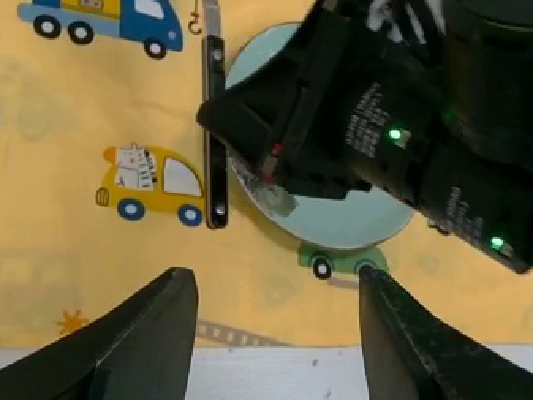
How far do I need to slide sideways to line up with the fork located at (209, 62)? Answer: Left: 2.5 inches
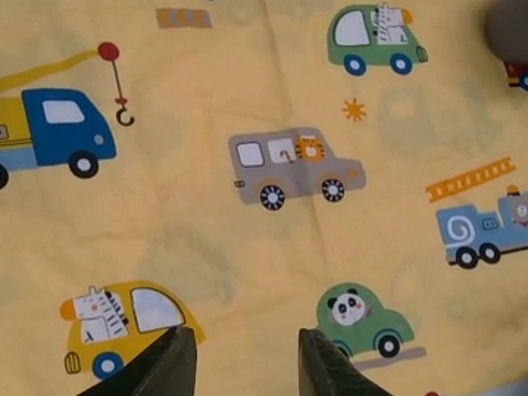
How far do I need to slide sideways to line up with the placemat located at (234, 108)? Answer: Left: 0.6 inches
